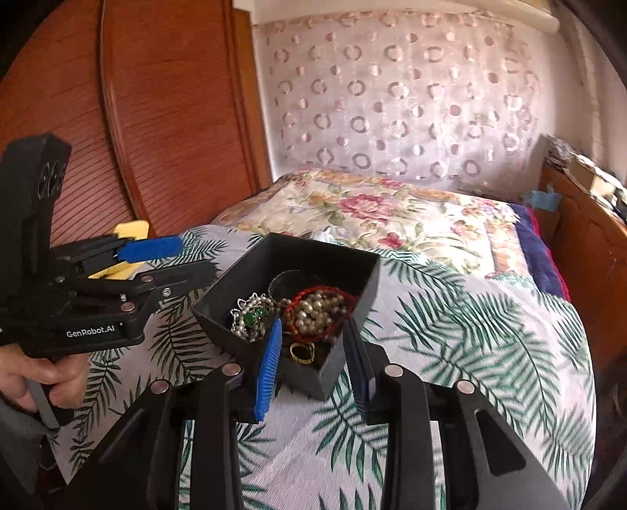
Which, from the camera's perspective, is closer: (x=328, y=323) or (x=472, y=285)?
(x=328, y=323)

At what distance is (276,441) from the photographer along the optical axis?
0.477ft

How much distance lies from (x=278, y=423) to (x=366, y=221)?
2.865 ft

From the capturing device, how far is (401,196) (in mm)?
1123

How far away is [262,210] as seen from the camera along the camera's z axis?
101.1cm

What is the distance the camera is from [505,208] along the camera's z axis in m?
0.939

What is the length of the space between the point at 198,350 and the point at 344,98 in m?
2.032

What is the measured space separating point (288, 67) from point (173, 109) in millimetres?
1412

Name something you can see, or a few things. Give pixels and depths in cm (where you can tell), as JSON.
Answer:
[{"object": "pearl necklace", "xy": [319, 309]}, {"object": "green stone", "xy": [252, 315], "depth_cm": 22.6}, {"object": "red cord bracelet", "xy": [299, 300]}, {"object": "black box", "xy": [250, 270], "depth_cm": 24.9}, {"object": "palm-leaf cloth", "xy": [470, 333], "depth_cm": 19.5}, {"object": "gold ring", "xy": [301, 349]}]

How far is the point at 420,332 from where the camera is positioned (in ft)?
0.683

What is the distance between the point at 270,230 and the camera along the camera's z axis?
91.0cm

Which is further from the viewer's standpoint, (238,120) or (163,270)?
(238,120)

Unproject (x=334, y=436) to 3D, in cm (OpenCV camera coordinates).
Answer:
(1.7, 12.7, 14.6)

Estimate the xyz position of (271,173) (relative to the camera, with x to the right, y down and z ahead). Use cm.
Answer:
(-41.5, -92.2, 229.5)

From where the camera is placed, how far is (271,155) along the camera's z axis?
219.7cm

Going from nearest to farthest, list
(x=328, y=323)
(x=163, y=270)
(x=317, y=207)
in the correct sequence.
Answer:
(x=163, y=270) → (x=328, y=323) → (x=317, y=207)

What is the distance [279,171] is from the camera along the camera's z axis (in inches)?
89.73

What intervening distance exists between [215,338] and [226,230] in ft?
0.833
